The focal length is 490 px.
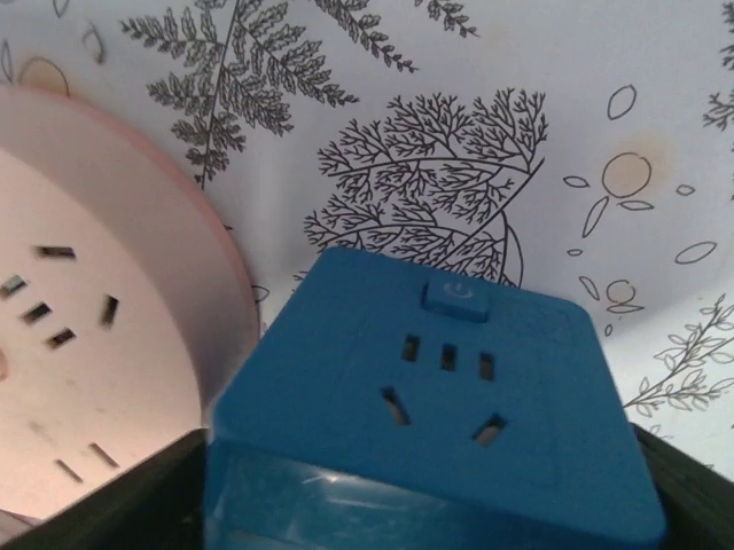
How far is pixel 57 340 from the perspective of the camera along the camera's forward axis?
102 mm

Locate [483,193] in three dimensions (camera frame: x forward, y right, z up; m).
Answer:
(0.100, 0.024, 0.017)

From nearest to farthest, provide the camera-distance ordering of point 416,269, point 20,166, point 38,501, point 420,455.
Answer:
point 420,455
point 20,166
point 416,269
point 38,501

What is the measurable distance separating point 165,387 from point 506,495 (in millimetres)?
71

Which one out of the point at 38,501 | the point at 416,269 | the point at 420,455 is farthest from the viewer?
the point at 38,501

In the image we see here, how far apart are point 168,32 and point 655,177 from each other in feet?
0.325

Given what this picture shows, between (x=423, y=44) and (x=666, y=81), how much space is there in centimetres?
4.4

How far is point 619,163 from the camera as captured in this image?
91mm

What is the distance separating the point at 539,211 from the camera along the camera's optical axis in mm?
99

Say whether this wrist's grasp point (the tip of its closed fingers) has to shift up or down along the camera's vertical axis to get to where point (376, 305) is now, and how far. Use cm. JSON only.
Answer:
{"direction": "up", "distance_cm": 2.9}

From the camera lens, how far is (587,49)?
0.277 feet

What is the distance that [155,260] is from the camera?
9.3 cm

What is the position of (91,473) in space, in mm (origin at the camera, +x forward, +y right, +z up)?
(119, -64, -46)

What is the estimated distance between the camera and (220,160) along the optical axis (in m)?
0.109

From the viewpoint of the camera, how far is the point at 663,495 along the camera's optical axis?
6.9 cm

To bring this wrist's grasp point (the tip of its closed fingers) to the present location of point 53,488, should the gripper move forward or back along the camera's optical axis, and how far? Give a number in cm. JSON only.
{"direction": "forward", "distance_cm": 3.0}

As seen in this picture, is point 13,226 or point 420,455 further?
point 13,226

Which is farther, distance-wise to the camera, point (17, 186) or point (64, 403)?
point (64, 403)

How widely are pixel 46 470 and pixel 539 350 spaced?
0.384 ft

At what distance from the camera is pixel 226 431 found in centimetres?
6.5

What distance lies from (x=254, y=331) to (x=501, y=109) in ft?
0.248

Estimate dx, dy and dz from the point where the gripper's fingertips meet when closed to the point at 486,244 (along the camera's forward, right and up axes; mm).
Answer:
(10, 16, 41)

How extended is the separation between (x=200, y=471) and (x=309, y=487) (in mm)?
35

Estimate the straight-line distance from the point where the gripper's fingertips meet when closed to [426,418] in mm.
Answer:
29

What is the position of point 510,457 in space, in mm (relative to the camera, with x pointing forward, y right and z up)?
(65, 20, -25)

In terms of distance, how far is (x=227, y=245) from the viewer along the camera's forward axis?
0.370 feet

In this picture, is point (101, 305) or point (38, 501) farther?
point (38, 501)
